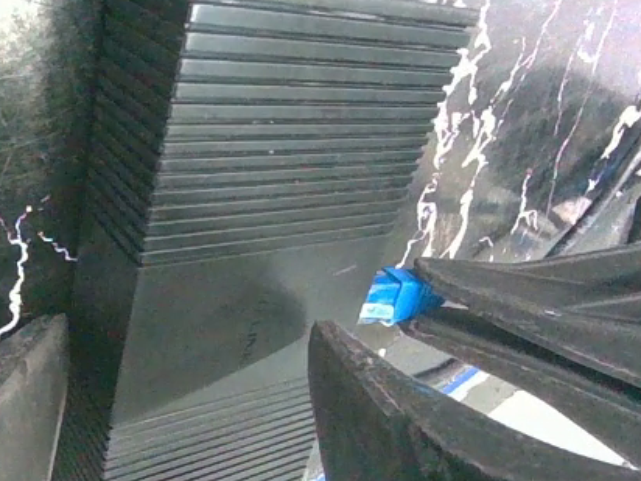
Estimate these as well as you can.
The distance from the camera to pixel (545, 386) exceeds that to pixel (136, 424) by 40 mm.
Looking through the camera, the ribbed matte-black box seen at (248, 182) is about 123 mm away.
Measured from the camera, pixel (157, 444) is 143 mm away.
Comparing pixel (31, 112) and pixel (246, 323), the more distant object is pixel (246, 323).
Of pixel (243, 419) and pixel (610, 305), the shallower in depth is pixel (243, 419).
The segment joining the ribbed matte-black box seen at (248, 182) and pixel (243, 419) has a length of 64 mm.
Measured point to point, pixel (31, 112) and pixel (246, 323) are 61 mm apart.
